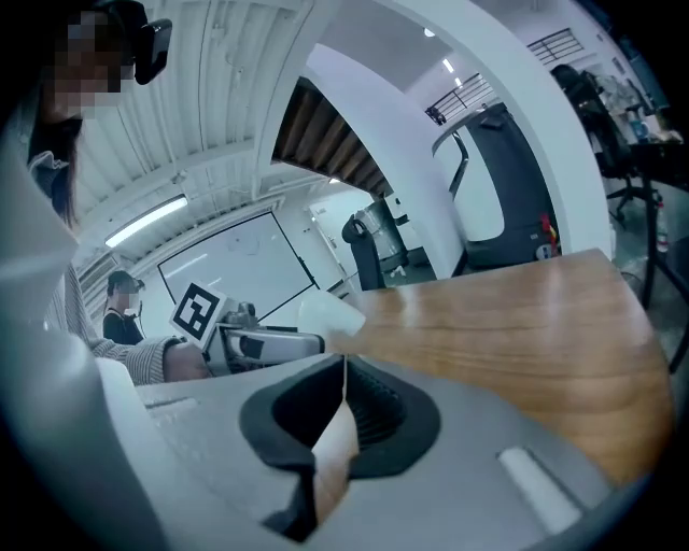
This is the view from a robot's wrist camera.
1. Compare the spot at (421, 286) with the spot at (362, 133): which one is closer to the camera? Tell me briefly.
The spot at (421, 286), I think.
2. In this picture, how far from the camera is the spot at (476, 239)? Tell me briefly.
Its depth is about 41.2 in.
3. Taking the spot at (245, 330) as the closer one, how much farther is the spot at (333, 167)? Tell me briefly.
My estimate is 90.5 in.
